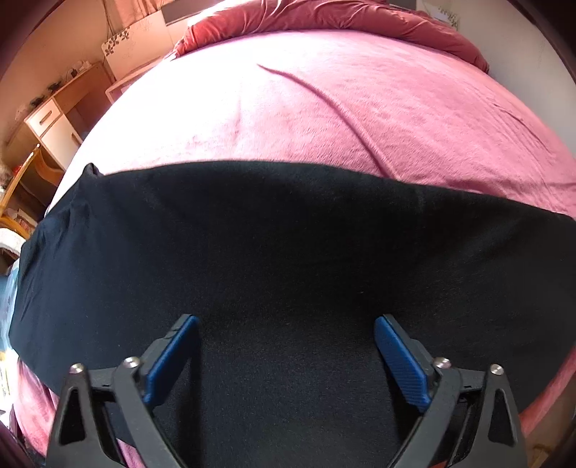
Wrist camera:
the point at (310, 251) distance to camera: 11.0 centimetres
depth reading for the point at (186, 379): 8.7 centimetres
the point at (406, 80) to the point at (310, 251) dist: 35.7 centimetres
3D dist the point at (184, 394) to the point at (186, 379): 0.9 centimetres
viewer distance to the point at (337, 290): 10.4 centimetres
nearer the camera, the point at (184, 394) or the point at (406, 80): the point at (184, 394)
